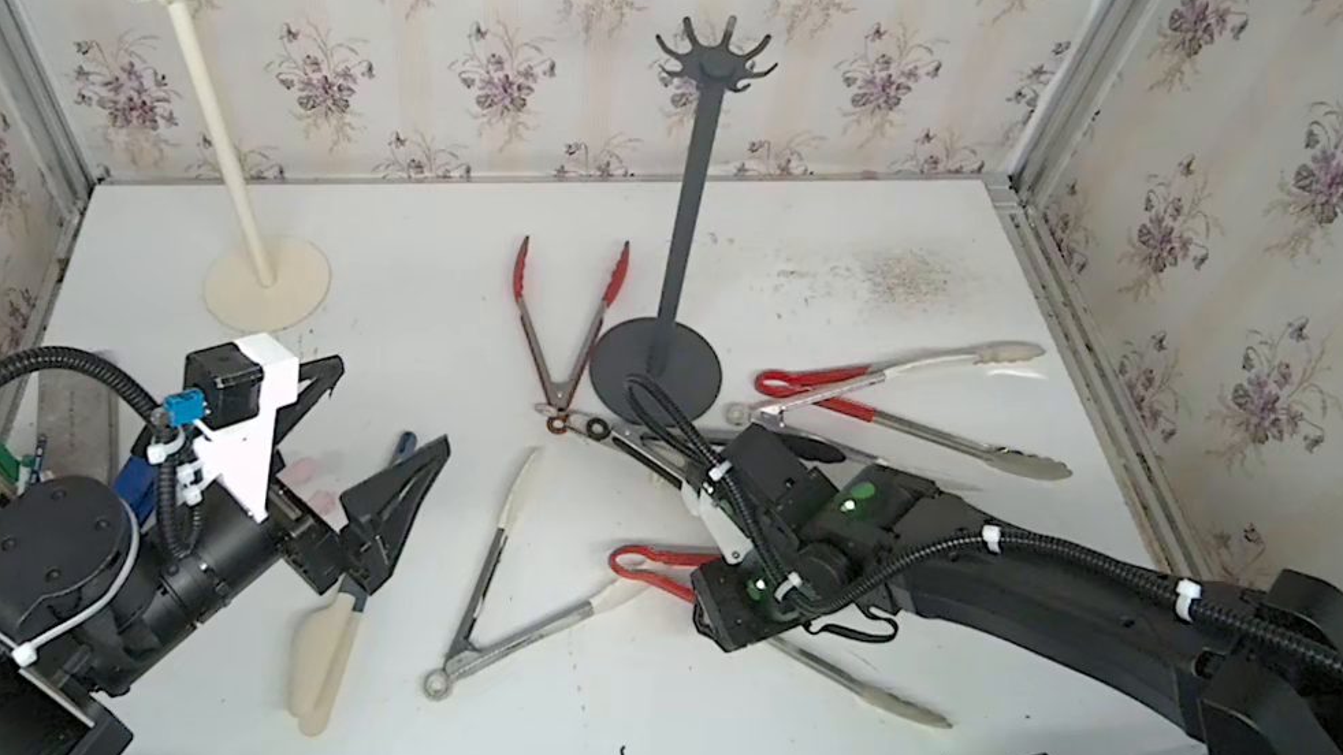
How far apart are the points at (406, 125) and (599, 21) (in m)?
0.27
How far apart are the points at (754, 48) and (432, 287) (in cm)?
49.4
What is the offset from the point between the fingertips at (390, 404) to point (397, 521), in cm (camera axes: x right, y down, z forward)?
0.9, 6.0, -4.1
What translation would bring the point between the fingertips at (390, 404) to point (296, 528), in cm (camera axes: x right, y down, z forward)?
-3.5, 5.1, -9.0
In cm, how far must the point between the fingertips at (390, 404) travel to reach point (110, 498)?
18.3
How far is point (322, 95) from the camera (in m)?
1.18
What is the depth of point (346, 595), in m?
0.87
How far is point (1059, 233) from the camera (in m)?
1.24
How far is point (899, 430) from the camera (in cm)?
100.7
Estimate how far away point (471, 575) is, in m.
0.91
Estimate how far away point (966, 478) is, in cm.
98.1
